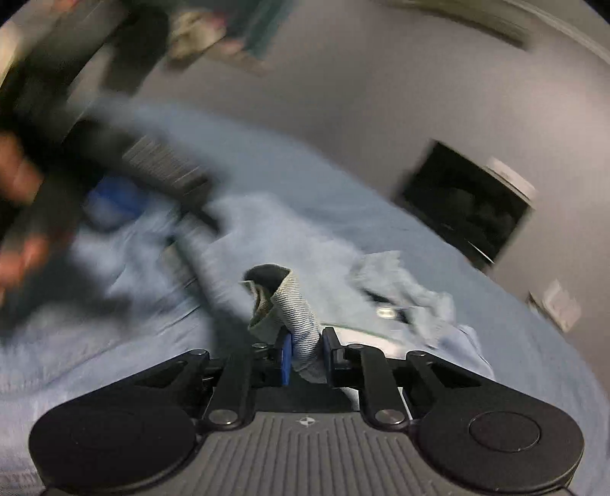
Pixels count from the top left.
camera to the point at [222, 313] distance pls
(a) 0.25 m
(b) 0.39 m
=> a
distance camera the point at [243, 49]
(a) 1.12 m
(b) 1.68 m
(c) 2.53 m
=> b
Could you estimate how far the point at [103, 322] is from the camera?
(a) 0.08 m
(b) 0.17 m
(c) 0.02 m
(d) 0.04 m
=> b
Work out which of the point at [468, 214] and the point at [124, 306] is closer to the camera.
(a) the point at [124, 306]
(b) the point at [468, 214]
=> a
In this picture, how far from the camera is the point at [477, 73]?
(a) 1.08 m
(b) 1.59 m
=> b
